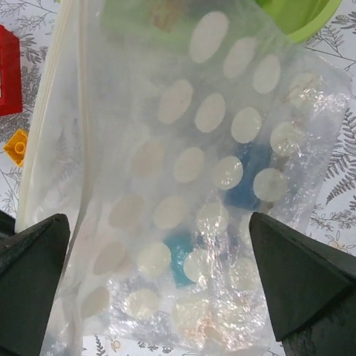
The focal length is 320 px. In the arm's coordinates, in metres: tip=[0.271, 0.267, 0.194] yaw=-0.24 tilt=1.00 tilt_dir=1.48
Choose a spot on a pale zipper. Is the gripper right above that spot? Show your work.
Pale zipper: pixel (42, 141)
Where the gripper would land: (203, 218)
Gap right in the image ≈ -0.041 m
Gap up in the image ≈ 0.032 m
Image right, in the arm's axes = (cos(yaw), sin(yaw)) = (cos(-0.24), sin(-0.24)) = (0.971, -0.238)
Image up, in the arm's axes = (-sin(yaw), cos(yaw)) = (0.238, 0.971)
Move = gap right × image right + gap up × image up = -0.041 × (0.971, -0.238) + 0.032 × (0.238, 0.971) = (-0.032, 0.041) m
Target = tip + move = (0.271, 0.267) + (-0.032, 0.041) = (0.239, 0.308) m
Length of the move = √((-0.032)² + 0.041²) = 0.052 m
Lined up (within 0.02 m)? 0.052 ≥ 0.02, so no
